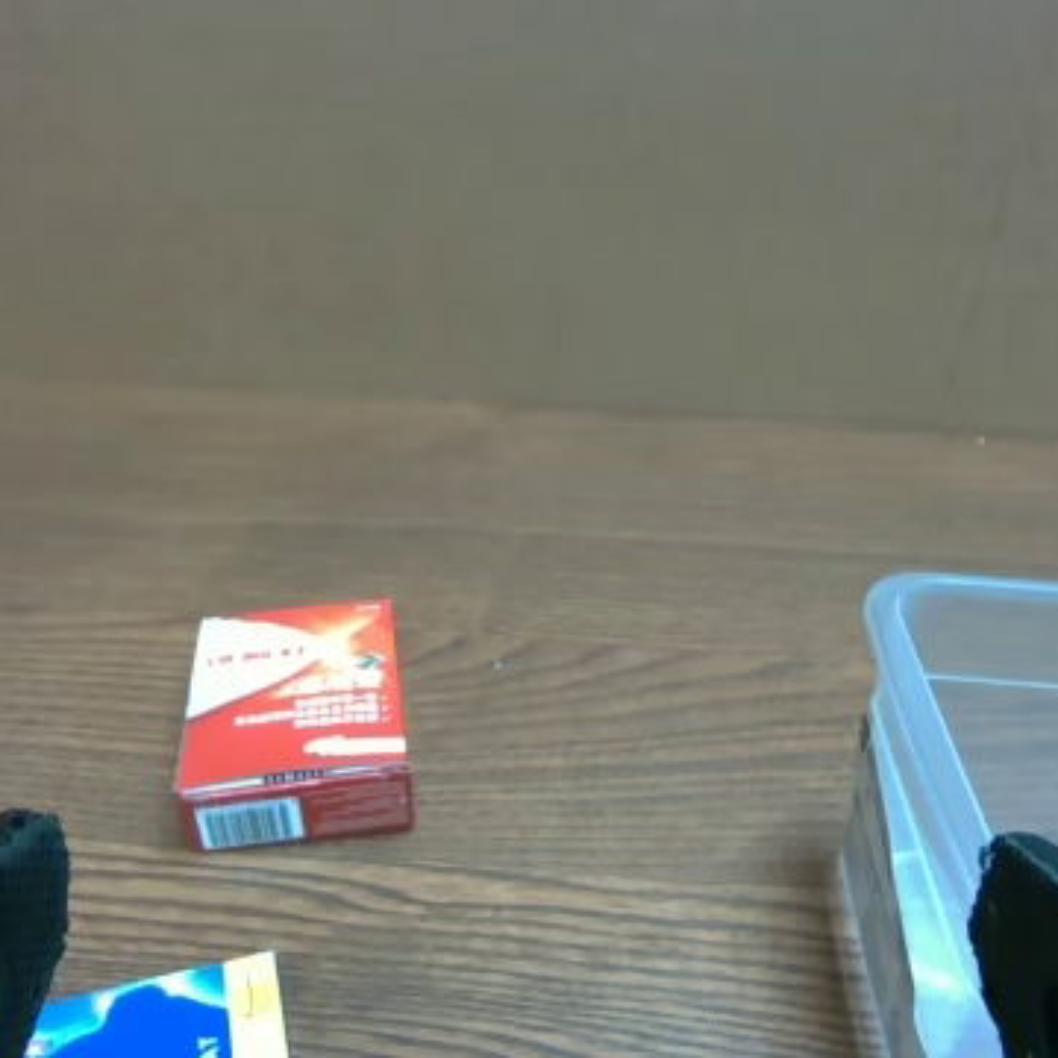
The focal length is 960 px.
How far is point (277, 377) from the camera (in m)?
0.623
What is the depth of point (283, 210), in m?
0.568
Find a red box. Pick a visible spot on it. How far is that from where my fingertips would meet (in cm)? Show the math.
Where the fingertips would meet: at (508, 870), depth ≈ 9.5 cm
Red box: at (295, 750), depth ≈ 29.6 cm
Forward = object depth - fingertip depth = 29.6 - 9.5 = 20.1 cm
Right of the fingertips ≈ -6.8 cm
Down from the fingertips ≈ 3.4 cm
Straight-line distance = √(forward² + right² + down²) = √(20.1² + (-6.8)² + 3.4²) = 21.5 cm
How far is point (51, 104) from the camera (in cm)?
54.5
